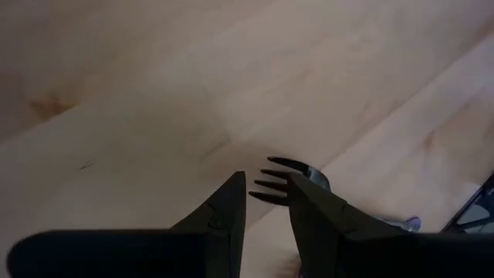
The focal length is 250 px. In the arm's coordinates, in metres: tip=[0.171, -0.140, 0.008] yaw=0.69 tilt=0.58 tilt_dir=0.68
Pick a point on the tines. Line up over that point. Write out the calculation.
Tines: pixel (275, 184)
Going straight down, the gripper lands at: (249, 169)
Error right in the image ≈ 0.015 m
Error up in the image ≈ -0.012 m
Image right, in the arm's axes = (cos(yaw), sin(yaw)) = (cos(0.69), sin(0.69)) = (0.771, 0.637)
Image up, in the arm's axes = (-sin(yaw), cos(yaw)) = (-0.637, 0.771)
Move = error right × image right + error up × image up = 0.015 × (0.771, 0.637) + (-0.012) × (-0.637, 0.771) = (0.019, 0.000) m
New position = tip + move = (0.171, -0.140) + (0.019, 0.000) = (0.190, -0.140) m
Length of the move = √(0.019² + 0.000²) = 0.019 m
Lined up to begin with (within 0.02 m)? 0.019 < 0.02, so yes
